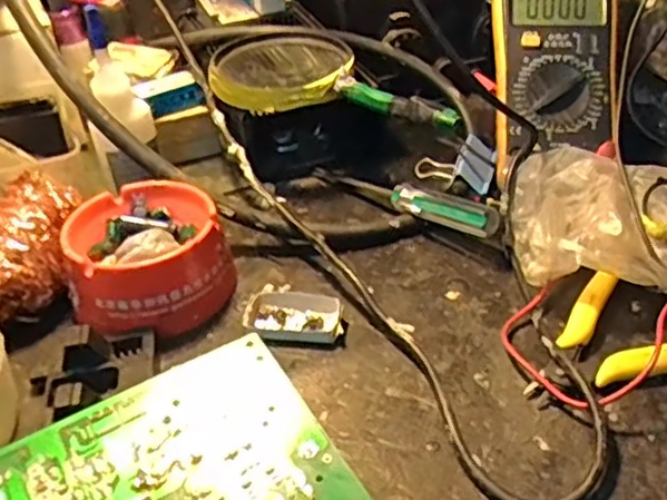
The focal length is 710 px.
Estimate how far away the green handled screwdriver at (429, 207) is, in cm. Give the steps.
Edges: (340, 178), (499, 227)
True size across the line of sight ≈ 10.5 cm
Size in the image = √((499 - 340)² + (227 - 178)²) = 166 px
Distance = focal length · true size / size in the image = 710 · 10.5 / 166 = 44.9 cm
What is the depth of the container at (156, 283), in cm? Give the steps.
Edges: (63, 258), (234, 258)
True size across the line of sight ≈ 9.4 cm
Size in the image = 234 - 63 = 171 px
Distance = focal length · true size / size in the image = 710 · 9.4 / 171 = 39.0 cm
